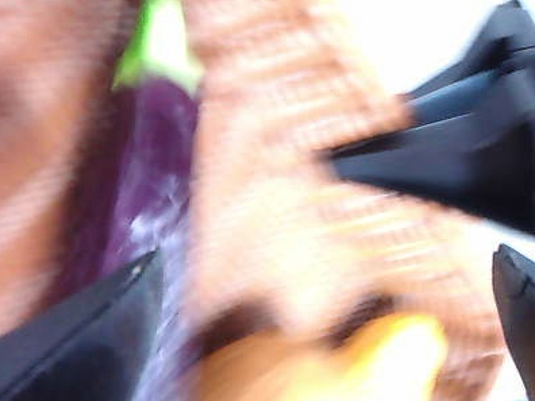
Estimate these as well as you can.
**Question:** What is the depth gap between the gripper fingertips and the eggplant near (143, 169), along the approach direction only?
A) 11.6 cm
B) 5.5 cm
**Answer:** B

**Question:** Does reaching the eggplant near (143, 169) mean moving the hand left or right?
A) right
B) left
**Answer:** B

